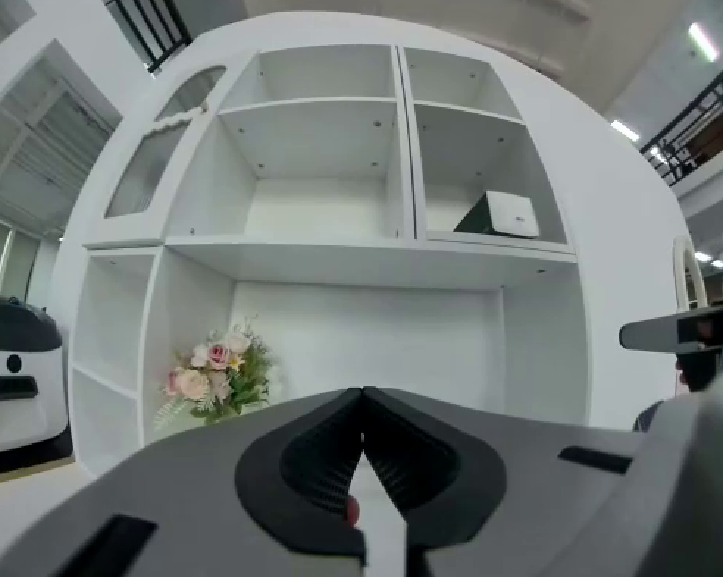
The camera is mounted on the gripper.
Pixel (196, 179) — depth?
Roughly 34.0 centimeters.
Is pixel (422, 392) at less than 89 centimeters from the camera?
Yes.
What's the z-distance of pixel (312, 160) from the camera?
Roughly 51.8 centimeters.
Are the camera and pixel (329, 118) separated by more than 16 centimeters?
Yes.
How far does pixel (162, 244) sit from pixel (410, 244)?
Roughly 39.2 centimeters.
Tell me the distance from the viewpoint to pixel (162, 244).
Roughly 28.8 centimeters.
